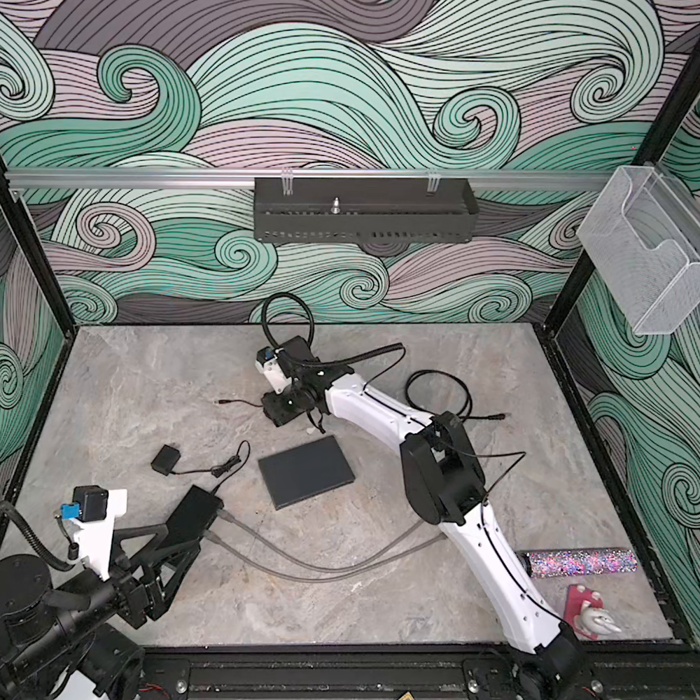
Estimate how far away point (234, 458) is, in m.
1.00
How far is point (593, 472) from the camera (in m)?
0.99
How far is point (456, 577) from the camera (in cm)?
85.9
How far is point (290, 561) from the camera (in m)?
0.88
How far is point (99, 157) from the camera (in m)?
0.97
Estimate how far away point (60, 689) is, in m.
0.62
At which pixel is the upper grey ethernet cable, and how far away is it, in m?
(229, 518), 0.922 m
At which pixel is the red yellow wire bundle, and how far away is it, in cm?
(148, 686), 73.8 cm
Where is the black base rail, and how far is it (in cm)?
(337, 682), 76.4 cm
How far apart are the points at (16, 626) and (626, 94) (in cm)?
117.1
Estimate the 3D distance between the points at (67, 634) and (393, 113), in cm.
91.6
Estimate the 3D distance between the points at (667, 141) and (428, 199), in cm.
42.7
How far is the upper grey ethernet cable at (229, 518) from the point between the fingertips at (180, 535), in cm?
31.8
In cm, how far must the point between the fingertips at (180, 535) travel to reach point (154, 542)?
3.9
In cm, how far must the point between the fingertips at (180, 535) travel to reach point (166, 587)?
7.0
